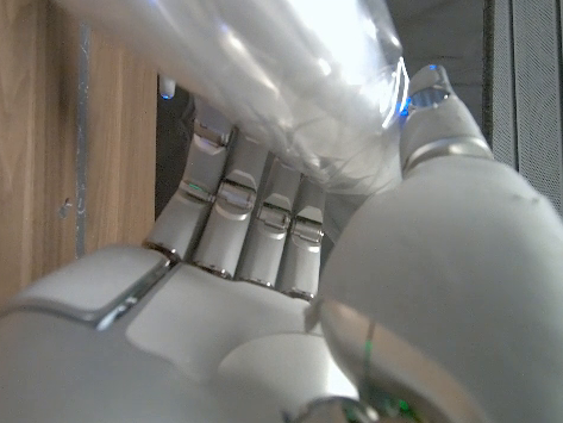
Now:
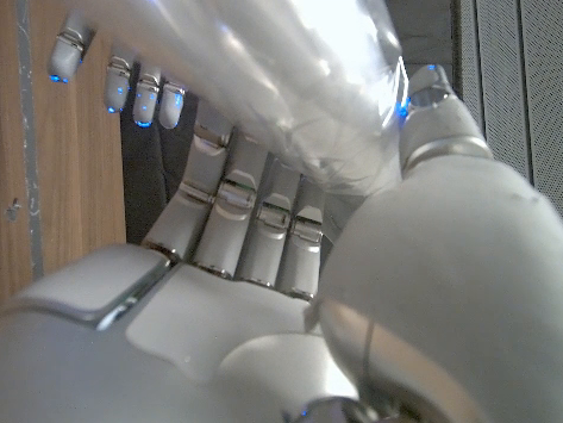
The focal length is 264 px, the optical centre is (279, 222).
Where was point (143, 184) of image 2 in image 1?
[173, 188]
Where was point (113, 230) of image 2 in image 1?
[144, 229]
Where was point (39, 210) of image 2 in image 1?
[85, 209]
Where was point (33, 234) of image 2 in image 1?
[78, 230]
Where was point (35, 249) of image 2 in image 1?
[78, 244]
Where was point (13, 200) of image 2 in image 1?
[65, 200]
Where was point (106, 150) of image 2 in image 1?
[142, 156]
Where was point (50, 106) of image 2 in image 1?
[100, 116]
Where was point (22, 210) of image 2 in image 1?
[71, 208]
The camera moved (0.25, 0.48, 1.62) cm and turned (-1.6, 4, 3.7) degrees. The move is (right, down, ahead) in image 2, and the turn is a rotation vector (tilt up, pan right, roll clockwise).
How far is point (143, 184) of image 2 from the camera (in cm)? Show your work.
Same point in image 1: (173, 188)
Lens distortion: small
With the camera's turn undone = (173, 188) rotated by (1.6, -4, -3.7) degrees = (148, 187)
Disparity in x = 148 - 143 = 5 px, too small to triangulate
Depth by eye ≈ 54.4 cm
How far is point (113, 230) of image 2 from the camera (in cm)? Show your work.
Same point in image 1: (144, 229)
Lens distortion: small
With the camera's turn undone = (144, 229) rotated by (1.6, -4, -3.7) degrees = (121, 231)
Disparity in x = 121 - 113 = 8 px, too small to triangulate
Depth by eye ≈ 48.0 cm
